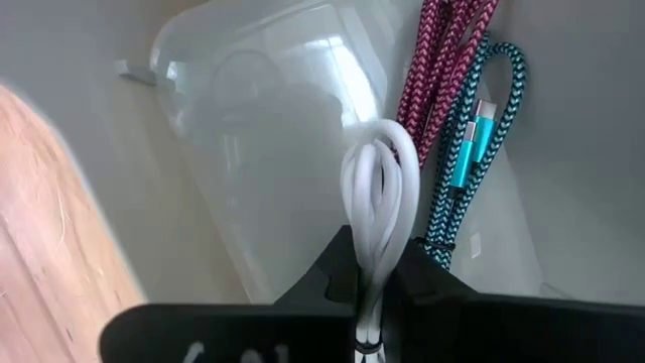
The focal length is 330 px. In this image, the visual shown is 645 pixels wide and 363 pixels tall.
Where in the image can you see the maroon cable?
[437,70]

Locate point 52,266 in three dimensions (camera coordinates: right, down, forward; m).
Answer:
(-0.105, 0.032, 0.124)

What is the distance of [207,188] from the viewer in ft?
0.409

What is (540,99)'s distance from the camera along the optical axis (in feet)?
0.348

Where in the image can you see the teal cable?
(474,151)

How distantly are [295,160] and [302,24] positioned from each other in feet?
0.165

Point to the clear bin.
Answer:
(252, 131)

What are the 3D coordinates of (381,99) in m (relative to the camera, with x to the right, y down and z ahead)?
(0.021, -0.032, 0.123)

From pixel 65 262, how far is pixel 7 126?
5.4 cm

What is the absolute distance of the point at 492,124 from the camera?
0.113 metres

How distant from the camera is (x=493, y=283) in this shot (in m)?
0.132

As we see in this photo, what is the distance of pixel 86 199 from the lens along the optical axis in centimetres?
12.2

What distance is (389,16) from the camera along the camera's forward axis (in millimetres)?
120

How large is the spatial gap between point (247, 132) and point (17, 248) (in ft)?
0.321

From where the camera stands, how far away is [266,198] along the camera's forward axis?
0.415 feet

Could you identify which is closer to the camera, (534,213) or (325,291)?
(325,291)

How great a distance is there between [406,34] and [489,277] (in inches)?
3.97

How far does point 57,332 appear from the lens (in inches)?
5.02
